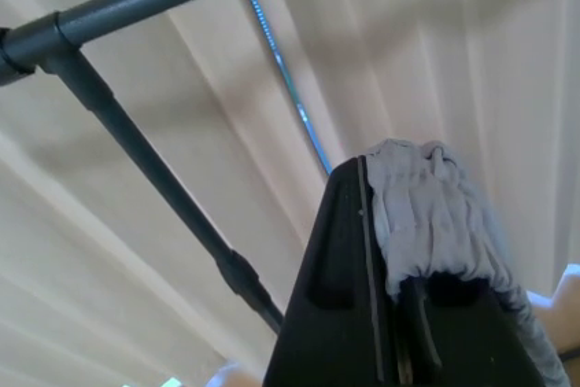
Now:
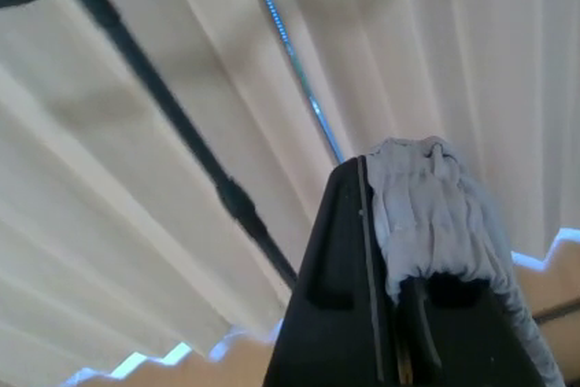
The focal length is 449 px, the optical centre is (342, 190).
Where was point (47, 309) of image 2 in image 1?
[32, 347]
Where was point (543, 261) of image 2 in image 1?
[551, 298]
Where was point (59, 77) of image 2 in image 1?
[46, 122]
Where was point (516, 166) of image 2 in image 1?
[526, 207]
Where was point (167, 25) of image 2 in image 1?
[164, 68]
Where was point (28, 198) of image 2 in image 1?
[11, 240]
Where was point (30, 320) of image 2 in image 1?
[14, 357]
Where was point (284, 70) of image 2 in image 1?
[288, 116]
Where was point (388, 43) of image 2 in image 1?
[399, 87]
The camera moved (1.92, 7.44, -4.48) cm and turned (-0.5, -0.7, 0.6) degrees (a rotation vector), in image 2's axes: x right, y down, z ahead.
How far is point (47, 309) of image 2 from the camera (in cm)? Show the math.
In image 1: (32, 347)
Lens distortion: small
With the camera's turn undone = (32, 347) rotated by (0.5, 0.7, -0.6) degrees = (43, 345)
Shift in y = 345 − 309 = 36 px
Pixels from centre = 345 − 190 = 155 px
Depth = (focal length × move down − pixels from centre × move ahead) ÷ shift = (449 × 7.44 − 155 × (-4.48)) ÷ 36 = (3340.56 − (-694.4)) ÷ 36 = 4034.96 ÷ 36 = 112.1 cm
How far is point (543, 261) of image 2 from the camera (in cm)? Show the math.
In image 1: (551, 298)
Lens distortion: small
With the camera's turn undone = (551, 298) rotated by (0.5, 0.7, -0.6) degrees = (558, 292)
Shift in y = 292 − 261 = 31 px
Pixels from centre = 292 − 190 = 102 px
Depth = (focal length × move down − pixels from centre × move ahead) ÷ shift = (449 × 7.44 − 102 × (-4.48)) ÷ 31 = (3340.56 − (-456.96)) ÷ 31 = 3797.52 ÷ 31 = 122.5 cm
